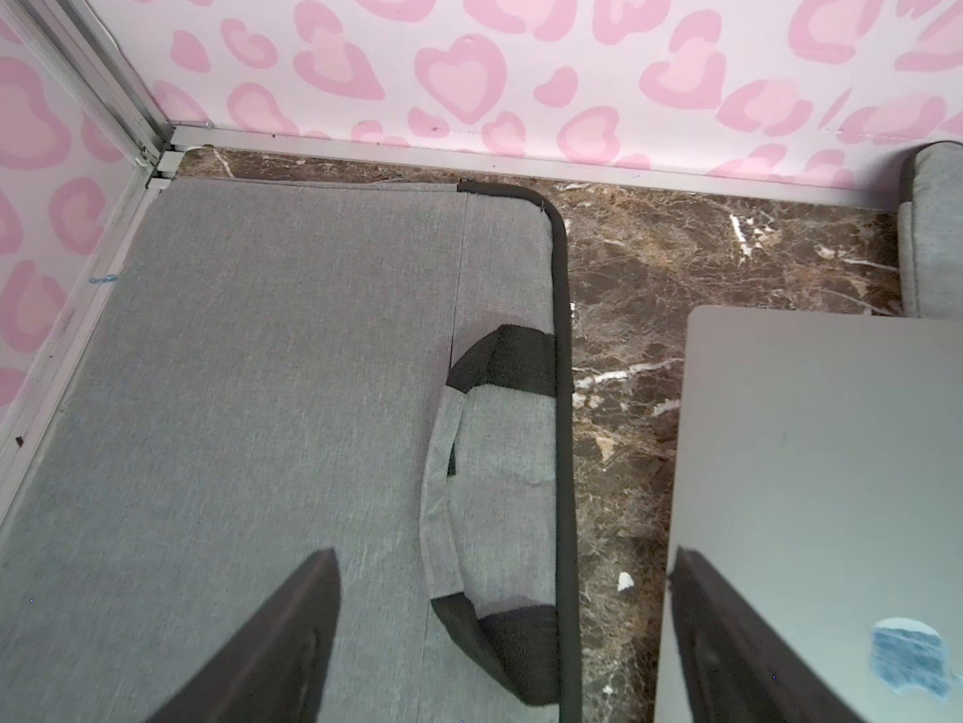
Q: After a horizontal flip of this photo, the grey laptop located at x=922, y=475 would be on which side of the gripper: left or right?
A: left
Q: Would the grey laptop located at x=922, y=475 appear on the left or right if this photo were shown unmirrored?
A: right
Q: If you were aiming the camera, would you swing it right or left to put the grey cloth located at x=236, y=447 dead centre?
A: left
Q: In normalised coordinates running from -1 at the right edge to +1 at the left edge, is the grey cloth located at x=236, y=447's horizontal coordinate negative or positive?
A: positive
